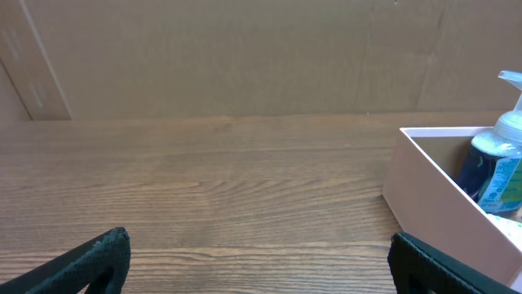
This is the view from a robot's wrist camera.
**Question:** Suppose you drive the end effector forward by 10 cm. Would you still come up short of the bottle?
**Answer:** Yes.

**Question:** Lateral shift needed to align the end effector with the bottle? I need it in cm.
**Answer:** Right 26 cm.

